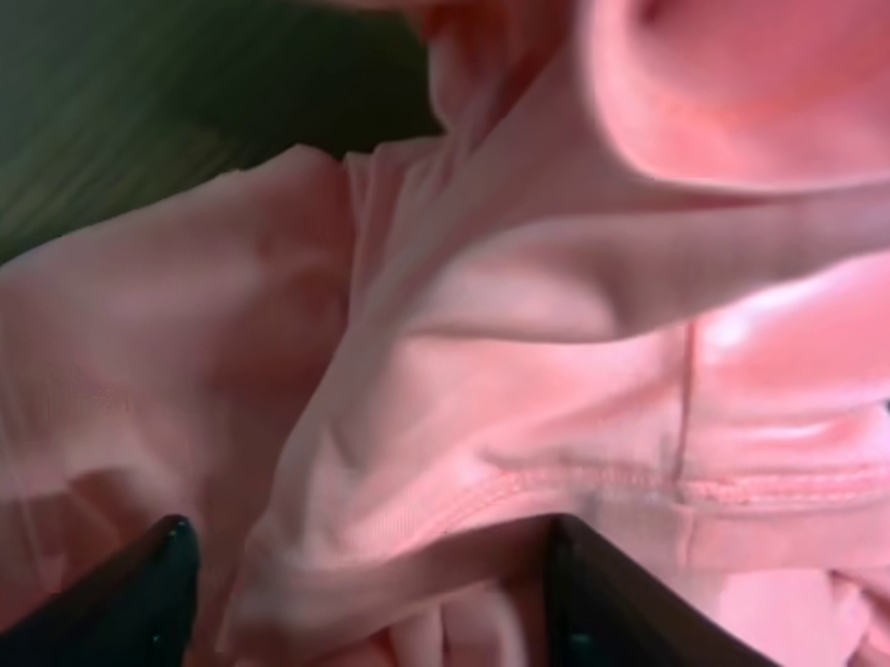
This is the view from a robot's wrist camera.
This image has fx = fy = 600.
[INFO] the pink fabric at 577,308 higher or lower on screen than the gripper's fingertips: higher
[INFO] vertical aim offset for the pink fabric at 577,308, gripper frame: up by 35 millimeters
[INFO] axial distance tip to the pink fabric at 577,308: 14 millimeters
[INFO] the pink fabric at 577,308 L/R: right
